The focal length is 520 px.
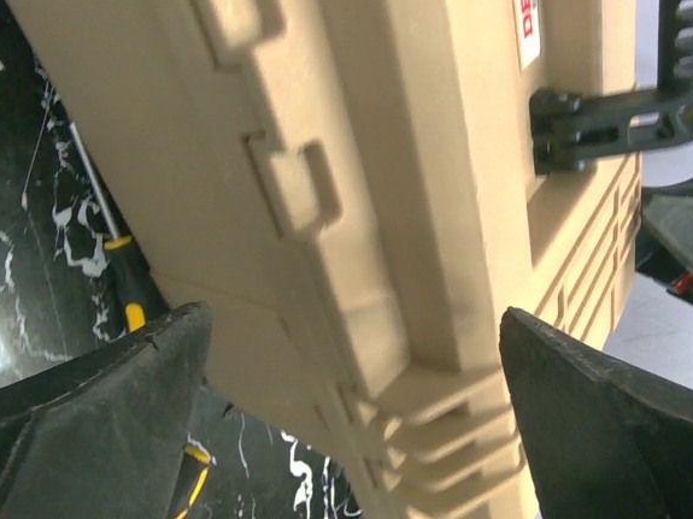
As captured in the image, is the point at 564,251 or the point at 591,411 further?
the point at 564,251

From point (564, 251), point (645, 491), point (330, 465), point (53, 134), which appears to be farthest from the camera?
point (330, 465)

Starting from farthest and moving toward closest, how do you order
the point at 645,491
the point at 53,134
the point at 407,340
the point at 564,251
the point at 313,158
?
the point at 53,134
the point at 564,251
the point at 407,340
the point at 313,158
the point at 645,491

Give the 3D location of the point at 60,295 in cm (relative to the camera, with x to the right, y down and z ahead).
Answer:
(-14.6, 1.8, 26.9)

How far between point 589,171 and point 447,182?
132 millimetres

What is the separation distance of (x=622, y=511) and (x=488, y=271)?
77 mm

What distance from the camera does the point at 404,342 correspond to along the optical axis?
165mm

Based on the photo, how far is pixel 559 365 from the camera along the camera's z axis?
0.339 ft

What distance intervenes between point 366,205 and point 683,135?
0.458 ft

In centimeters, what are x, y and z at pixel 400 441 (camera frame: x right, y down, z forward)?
(1.7, 5.7, 16.4)

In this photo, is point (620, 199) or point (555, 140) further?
point (620, 199)

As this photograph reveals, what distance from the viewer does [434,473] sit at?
167mm

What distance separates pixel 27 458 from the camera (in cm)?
6.9

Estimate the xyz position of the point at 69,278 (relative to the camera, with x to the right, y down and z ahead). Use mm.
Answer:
(-143, 10, 271)

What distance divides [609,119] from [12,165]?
26.1 centimetres

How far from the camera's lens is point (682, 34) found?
18.5 cm

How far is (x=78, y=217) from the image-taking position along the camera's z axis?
27.1cm

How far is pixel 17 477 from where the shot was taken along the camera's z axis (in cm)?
6.7

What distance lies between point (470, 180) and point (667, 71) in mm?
118

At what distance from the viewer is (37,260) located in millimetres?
258

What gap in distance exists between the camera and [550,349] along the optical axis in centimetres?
10.9

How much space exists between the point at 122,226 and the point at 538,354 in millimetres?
242
